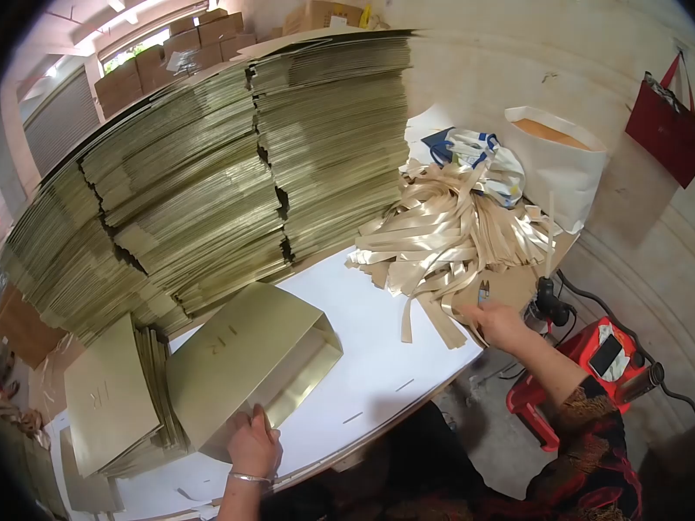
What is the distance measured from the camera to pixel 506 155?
63.4 cm

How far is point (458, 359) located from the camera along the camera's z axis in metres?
0.44

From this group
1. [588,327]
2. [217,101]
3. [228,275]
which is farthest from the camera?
[588,327]

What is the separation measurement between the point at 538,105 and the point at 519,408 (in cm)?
120.4

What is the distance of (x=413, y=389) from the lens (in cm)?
42.3

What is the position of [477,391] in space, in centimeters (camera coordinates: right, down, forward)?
(56.2, 58.0, 96.8)

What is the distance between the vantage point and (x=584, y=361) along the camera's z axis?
53.2cm

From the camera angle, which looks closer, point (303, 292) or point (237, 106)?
point (237, 106)

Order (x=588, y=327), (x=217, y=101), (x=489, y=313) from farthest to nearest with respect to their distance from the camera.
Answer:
1. (x=588, y=327)
2. (x=489, y=313)
3. (x=217, y=101)

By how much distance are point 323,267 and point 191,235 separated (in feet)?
1.07

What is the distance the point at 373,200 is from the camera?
0.66 m

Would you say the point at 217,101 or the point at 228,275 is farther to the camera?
the point at 228,275

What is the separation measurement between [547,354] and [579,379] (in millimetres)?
74

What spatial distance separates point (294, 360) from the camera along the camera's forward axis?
0.47 meters

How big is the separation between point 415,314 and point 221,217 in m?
0.42

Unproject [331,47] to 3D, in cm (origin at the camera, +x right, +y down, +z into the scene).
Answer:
(-3.4, -34.6, 33.1)

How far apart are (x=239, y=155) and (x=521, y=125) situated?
85.1cm

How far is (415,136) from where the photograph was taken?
1.11 meters

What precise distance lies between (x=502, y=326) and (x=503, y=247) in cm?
28.2

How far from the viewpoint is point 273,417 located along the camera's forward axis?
0.41 meters

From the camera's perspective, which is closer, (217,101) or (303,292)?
(217,101)

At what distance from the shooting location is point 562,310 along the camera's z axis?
1.213ft

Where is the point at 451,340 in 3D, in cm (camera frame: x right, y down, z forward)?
(19.7, 15.3, 46.8)
